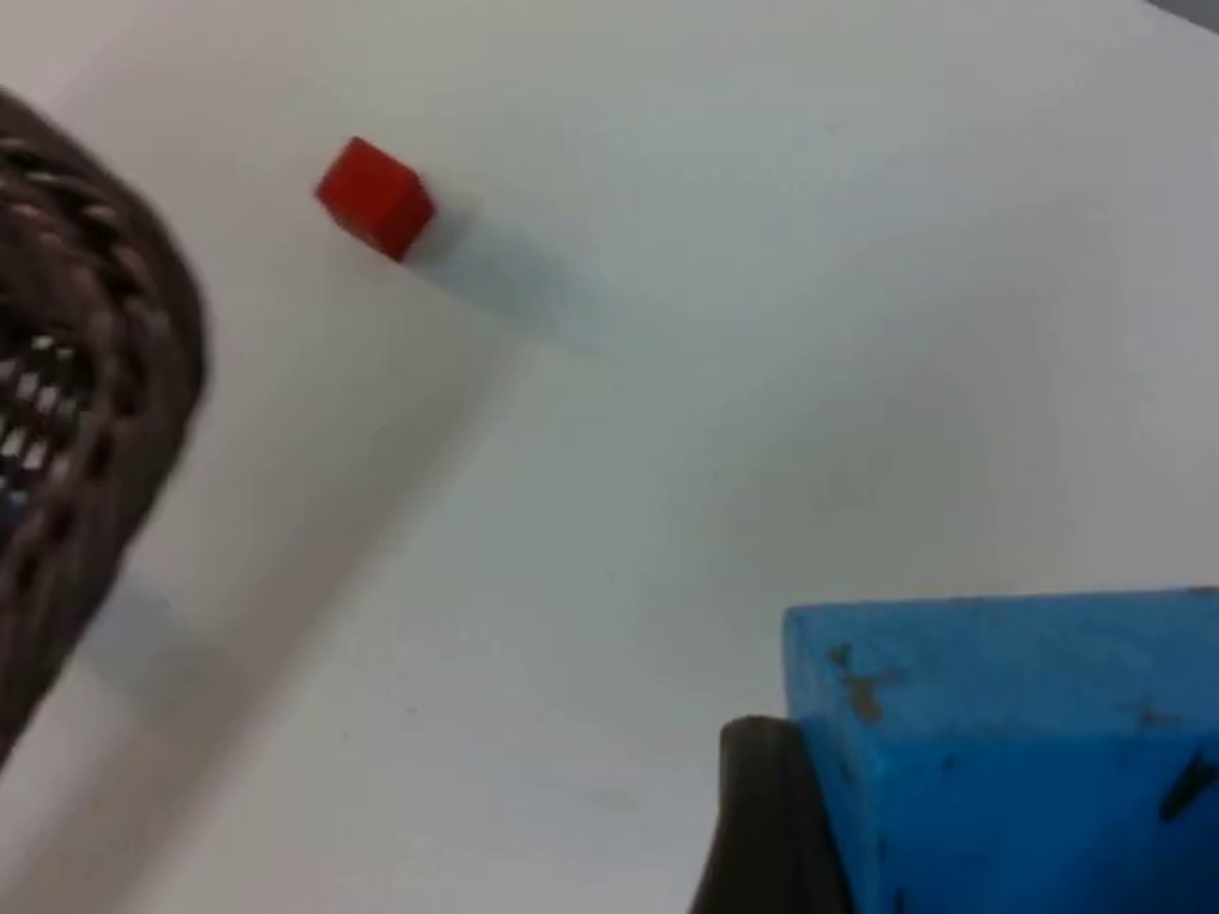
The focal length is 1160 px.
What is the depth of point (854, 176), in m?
0.437
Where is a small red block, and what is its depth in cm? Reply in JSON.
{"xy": [370, 191], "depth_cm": 41.6}
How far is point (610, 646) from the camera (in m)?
0.393
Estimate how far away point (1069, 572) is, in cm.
39.0
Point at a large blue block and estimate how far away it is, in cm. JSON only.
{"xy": [1014, 751], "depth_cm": 7.9}
